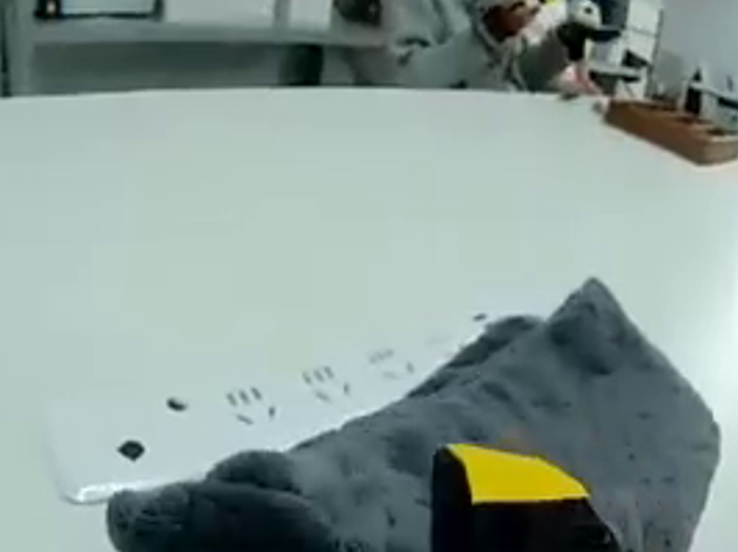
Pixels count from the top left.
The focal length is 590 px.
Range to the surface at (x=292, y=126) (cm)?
68.6 cm
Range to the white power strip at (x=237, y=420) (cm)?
25.0 cm
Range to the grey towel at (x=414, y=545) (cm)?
13.6 cm
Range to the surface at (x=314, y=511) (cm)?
12.5 cm
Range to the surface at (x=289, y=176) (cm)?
52.7 cm
